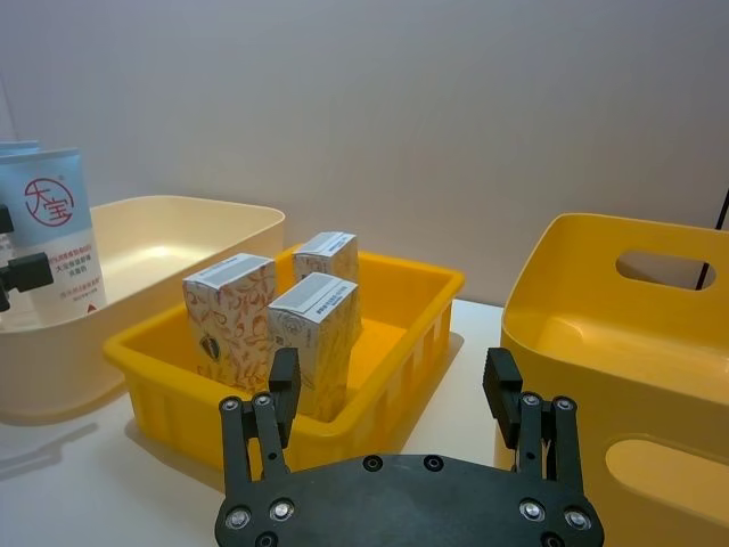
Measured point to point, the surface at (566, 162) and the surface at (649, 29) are 123 mm apart.
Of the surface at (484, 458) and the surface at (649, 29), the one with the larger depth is the surface at (649, 29).
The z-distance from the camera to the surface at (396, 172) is 503 mm.
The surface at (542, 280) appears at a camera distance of 427 mm.
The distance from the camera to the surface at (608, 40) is 387 mm.
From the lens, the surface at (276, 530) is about 102 mm away.
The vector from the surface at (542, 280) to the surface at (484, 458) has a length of 193 mm.
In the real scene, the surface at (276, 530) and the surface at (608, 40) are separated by 451 mm, point to point.
